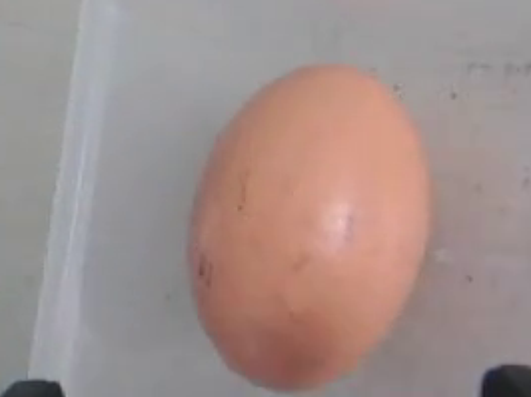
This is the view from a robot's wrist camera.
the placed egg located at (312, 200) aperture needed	0.039 metres
